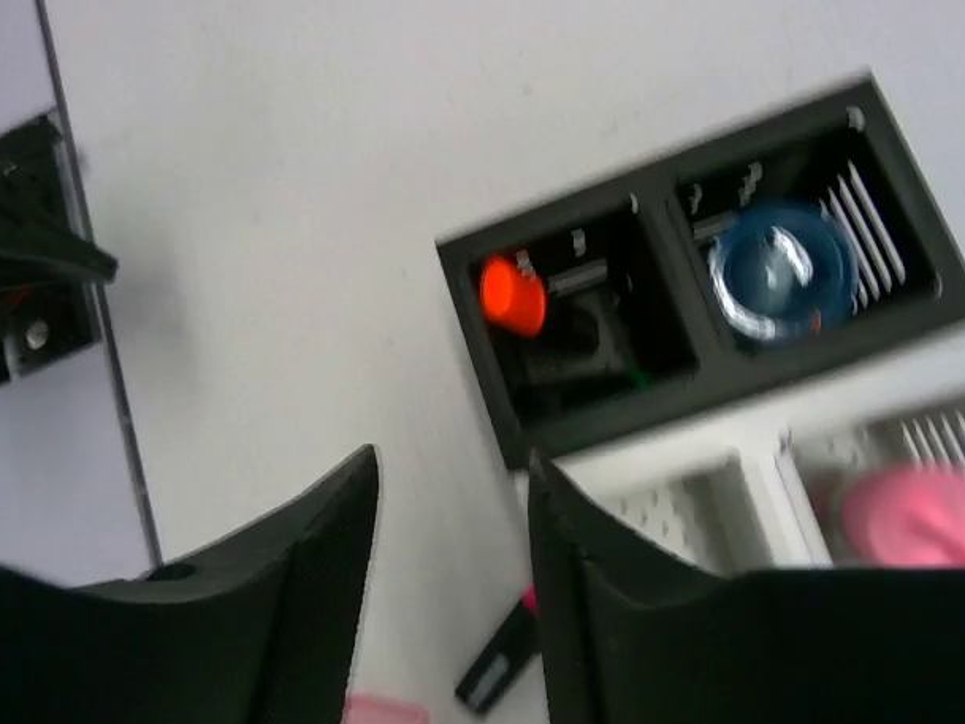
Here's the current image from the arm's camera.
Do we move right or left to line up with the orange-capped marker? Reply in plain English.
To grasp the orange-capped marker, the jaws have to slide right.

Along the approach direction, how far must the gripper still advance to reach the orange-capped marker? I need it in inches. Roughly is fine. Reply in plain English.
In the pointing direction, the distance still to close between the jaws and the orange-capped marker is 5 inches.

